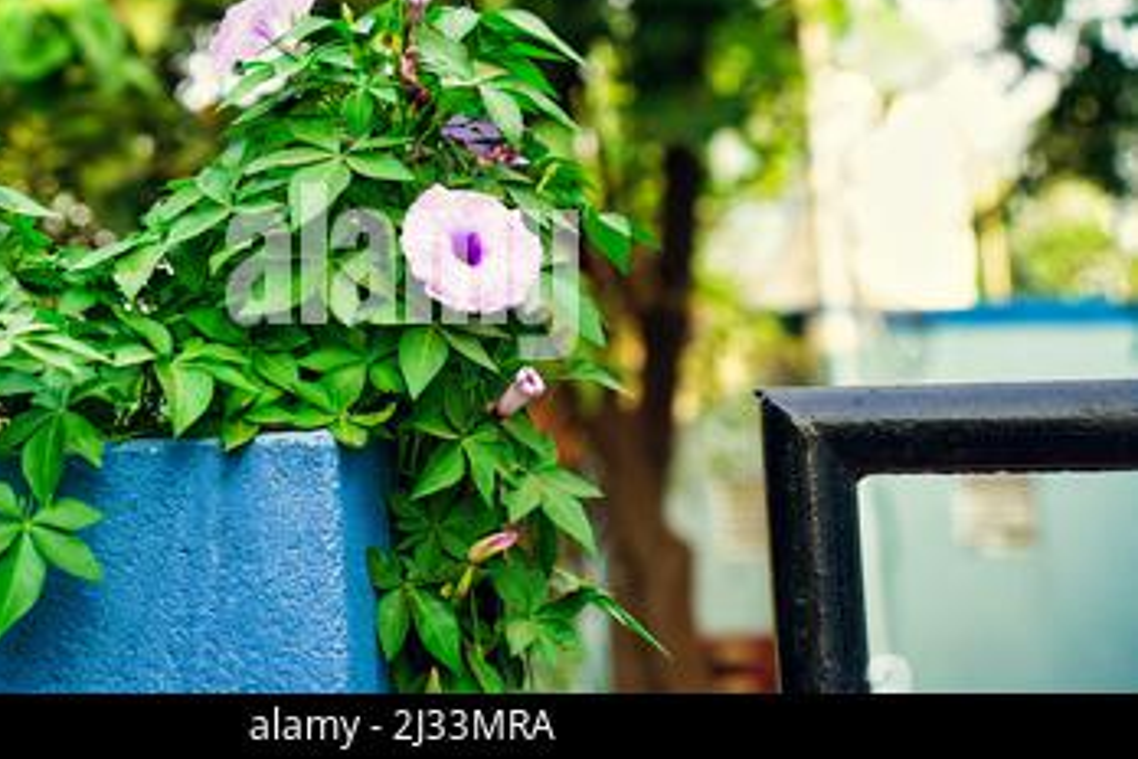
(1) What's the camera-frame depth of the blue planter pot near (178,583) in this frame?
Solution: approx. 149.8 cm
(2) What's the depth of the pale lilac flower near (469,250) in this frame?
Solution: approx. 150.9 cm
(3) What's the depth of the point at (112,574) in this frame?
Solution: approx. 150.5 cm
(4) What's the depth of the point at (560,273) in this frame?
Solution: approx. 155.0 cm
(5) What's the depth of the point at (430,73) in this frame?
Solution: approx. 155.0 cm
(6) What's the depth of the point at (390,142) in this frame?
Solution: approx. 154.2 cm
